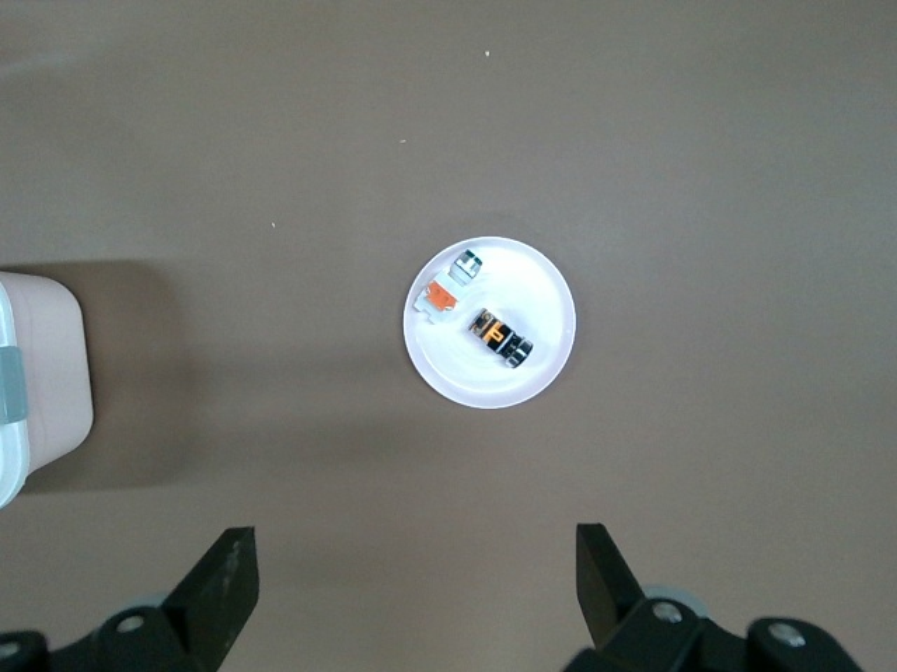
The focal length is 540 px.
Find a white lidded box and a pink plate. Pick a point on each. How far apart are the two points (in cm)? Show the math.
White lidded box: at (42, 378), depth: about 50.7 cm
Pink plate: at (541, 301), depth: about 59.2 cm
Offset in the image plane: about 49.0 cm
Depth offset = 59.2 - 50.7 = 8.5 cm
Straight-line distance = sqrt(offset in the image plane^2 + depth offset^2) = sqrt(49.0^2 + 8.5^2) = 49.7 cm
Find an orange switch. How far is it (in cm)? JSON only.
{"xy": [499, 338], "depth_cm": 56.5}
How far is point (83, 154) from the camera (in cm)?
58.3
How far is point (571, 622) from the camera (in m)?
0.62
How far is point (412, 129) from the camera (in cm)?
58.0
